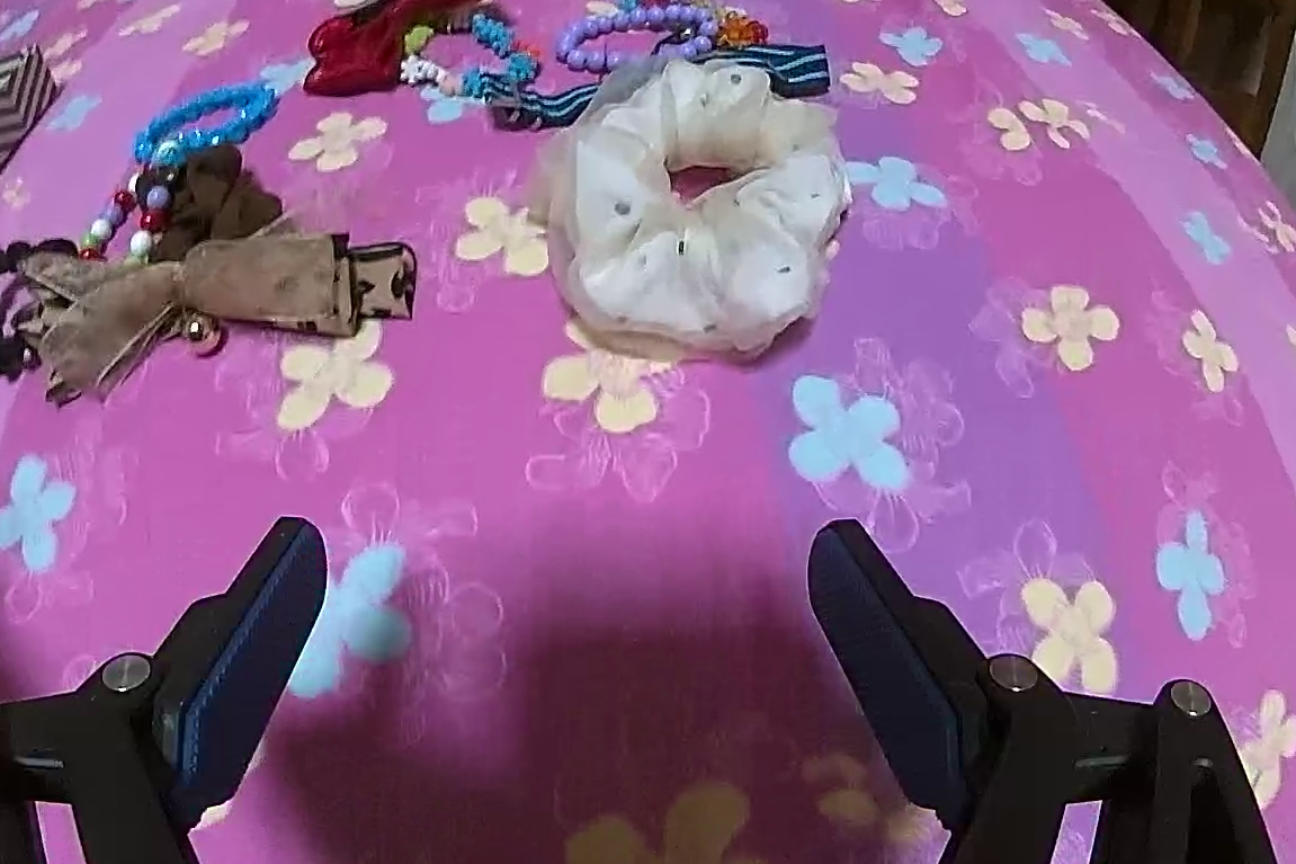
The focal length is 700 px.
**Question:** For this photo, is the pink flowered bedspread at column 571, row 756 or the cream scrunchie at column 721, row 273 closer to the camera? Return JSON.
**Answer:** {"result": "pink flowered bedspread"}

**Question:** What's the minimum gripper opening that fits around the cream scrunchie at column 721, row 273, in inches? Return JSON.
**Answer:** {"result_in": 3.8}

